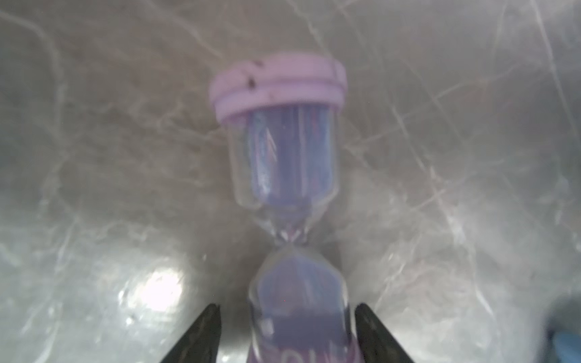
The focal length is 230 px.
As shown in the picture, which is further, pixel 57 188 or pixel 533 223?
pixel 533 223

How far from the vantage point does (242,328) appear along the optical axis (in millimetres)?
101

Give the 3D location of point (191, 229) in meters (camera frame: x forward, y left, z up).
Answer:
(0.095, 0.041, -0.019)

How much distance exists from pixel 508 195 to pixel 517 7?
0.295ft

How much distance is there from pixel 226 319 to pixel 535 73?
0.194 metres

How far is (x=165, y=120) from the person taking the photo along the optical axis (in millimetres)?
90

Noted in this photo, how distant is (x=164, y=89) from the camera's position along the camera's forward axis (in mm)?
89

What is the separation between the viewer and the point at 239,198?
95 millimetres

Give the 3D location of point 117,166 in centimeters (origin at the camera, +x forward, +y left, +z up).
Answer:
(8.8, 6.7, 0.5)

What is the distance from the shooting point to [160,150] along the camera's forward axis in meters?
0.090

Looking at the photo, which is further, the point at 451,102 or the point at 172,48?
the point at 451,102

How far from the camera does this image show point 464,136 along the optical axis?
11.5cm

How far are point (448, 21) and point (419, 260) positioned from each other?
0.363 ft

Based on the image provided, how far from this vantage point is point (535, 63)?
12.0 centimetres

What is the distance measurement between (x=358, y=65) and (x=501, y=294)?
144 mm

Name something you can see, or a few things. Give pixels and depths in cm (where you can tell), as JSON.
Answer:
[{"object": "desk", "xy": [84, 140], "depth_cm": 8.5}, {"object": "lilac hourglass", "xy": [289, 179]}]

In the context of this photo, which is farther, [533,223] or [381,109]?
[533,223]

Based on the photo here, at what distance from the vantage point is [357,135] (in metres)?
0.105
